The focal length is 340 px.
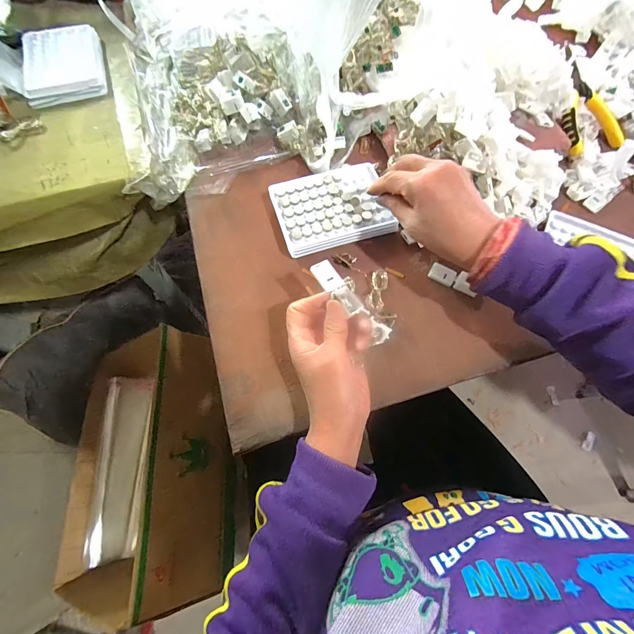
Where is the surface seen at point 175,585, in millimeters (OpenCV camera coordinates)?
(-206, 392, 491)

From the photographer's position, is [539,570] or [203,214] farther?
[203,214]

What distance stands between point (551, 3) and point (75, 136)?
0.804 meters

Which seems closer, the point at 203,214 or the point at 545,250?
the point at 545,250

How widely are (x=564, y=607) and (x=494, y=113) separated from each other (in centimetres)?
44.0

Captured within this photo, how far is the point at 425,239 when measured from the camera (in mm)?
300

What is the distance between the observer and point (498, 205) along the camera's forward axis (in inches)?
14.98

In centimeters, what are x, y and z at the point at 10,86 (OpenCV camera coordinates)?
(-37.2, -28.0, 40.8)

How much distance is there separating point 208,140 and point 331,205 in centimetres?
20.1

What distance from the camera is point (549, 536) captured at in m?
0.225

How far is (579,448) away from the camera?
98.9cm

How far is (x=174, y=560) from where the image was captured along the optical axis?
501 millimetres

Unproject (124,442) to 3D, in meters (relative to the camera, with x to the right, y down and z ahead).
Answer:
(-0.418, 0.274, 0.733)

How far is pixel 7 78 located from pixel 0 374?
0.509 meters

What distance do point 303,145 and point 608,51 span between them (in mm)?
527

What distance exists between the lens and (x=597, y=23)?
1.764 feet

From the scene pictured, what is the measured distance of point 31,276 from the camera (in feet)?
1.584

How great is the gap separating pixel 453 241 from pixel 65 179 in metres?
0.418

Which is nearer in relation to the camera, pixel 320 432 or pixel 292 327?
pixel 320 432

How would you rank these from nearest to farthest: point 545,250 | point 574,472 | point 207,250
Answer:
point 545,250 < point 207,250 < point 574,472

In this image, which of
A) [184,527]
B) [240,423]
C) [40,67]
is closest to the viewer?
[240,423]

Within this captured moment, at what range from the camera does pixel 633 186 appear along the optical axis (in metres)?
0.431

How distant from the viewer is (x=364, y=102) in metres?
0.360
